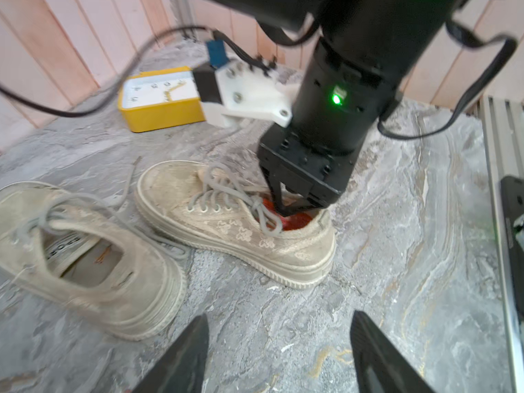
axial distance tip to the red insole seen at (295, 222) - 12.8 centimetres.
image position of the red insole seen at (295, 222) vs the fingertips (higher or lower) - Higher.
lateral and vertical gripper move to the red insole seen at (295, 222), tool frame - Right 1.5 centimetres, down 4.0 centimetres.
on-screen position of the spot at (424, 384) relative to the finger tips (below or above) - Below.
